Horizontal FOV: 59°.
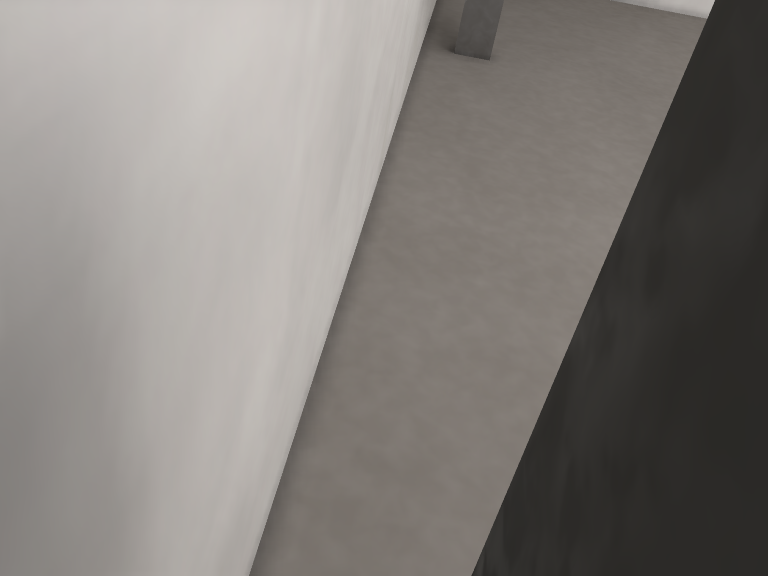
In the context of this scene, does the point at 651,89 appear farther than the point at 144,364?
Yes

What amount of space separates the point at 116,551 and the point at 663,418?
333 millimetres

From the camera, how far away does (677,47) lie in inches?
124.34

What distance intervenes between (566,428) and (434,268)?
131.2 cm

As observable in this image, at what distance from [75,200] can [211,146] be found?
0.150 metres

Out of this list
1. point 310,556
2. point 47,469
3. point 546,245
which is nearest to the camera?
point 47,469

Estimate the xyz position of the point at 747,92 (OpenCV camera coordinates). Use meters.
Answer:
(0.068, -0.036, 0.127)

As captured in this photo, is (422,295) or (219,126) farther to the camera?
(422,295)

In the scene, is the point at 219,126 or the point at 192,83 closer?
the point at 192,83

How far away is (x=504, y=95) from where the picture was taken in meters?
2.379

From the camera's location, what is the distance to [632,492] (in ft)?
0.468

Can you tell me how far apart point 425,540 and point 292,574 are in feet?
0.641

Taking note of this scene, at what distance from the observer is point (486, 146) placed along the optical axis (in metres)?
2.036

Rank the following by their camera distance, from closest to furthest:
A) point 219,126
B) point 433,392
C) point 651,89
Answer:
point 219,126 < point 433,392 < point 651,89

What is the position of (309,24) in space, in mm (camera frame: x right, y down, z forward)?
(-64, -225, 583)

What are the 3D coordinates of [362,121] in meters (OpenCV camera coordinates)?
(-0.036, -0.278, 1.142)

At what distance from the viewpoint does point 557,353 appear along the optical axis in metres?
1.344

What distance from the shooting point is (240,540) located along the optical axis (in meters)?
0.777

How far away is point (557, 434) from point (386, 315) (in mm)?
1151

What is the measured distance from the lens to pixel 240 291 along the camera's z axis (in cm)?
53.3

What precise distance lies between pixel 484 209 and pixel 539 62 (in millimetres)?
1244

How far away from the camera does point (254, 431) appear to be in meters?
0.723

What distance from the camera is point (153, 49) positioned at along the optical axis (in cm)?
29.0
